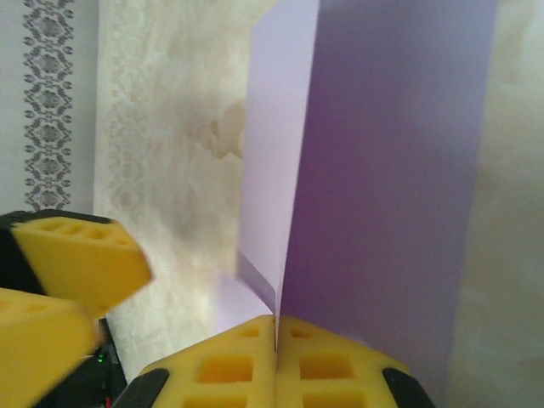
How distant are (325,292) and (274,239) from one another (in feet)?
0.11

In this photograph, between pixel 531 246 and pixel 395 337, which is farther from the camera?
pixel 395 337

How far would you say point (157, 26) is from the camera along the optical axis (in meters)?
0.27

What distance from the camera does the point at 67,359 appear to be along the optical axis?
9.9 centimetres

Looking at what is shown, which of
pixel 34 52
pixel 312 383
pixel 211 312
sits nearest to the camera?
pixel 312 383

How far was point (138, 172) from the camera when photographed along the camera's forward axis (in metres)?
0.32

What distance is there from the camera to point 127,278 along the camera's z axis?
140mm

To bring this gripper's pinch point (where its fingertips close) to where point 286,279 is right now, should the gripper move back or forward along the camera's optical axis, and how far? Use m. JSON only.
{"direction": "forward", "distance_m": 0.035}

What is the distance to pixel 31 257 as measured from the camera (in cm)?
14.5

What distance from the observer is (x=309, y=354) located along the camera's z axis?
0.232 ft

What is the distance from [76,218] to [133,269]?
0.04 metres

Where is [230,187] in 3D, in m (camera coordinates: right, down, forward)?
(-0.020, -0.010, 0.165)

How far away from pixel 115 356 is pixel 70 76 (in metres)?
0.48

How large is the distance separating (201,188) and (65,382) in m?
0.34

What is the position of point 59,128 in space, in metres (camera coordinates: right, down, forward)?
(-0.382, -0.141, 0.593)

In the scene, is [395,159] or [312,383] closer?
[312,383]

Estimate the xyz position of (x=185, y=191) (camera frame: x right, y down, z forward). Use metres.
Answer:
(-0.056, -0.010, 0.216)

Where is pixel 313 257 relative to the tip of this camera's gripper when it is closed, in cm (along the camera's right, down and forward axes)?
(1.3, -1.8, 2.2)

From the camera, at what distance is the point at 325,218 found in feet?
0.36

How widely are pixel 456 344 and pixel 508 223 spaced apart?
30 mm

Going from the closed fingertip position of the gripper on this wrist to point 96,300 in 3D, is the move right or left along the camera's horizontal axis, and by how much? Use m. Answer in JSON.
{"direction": "left", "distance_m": 0.078}

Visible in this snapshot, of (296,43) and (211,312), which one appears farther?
(211,312)

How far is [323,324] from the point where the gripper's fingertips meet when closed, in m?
0.02

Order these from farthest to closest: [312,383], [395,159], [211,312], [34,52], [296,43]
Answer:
[34,52], [211,312], [296,43], [395,159], [312,383]

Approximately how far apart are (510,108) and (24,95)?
2.291ft

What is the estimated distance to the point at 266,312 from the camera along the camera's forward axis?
0.455ft

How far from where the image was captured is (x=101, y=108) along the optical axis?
0.52 m
